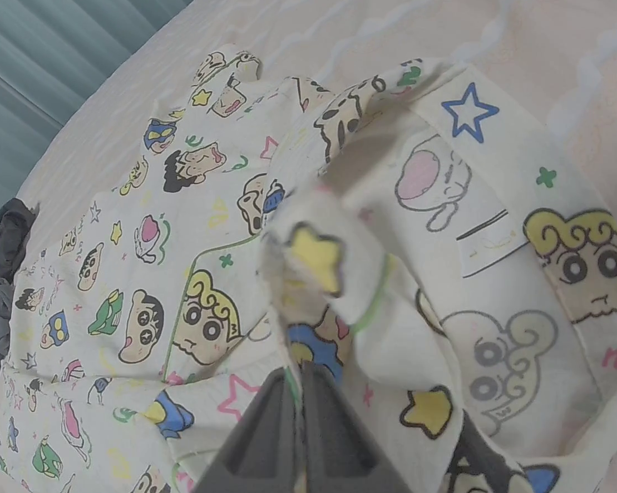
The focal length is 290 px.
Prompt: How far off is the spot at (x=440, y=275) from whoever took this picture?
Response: approx. 11.0 cm

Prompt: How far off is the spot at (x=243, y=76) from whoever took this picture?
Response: approx. 23.3 cm

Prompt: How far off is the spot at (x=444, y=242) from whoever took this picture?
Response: approx. 11.4 cm

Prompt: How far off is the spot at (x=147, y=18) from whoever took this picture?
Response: approx. 102.4 cm

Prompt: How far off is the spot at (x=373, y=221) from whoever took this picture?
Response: approx. 13.7 cm

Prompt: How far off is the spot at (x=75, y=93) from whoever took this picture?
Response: approx. 112.8 cm

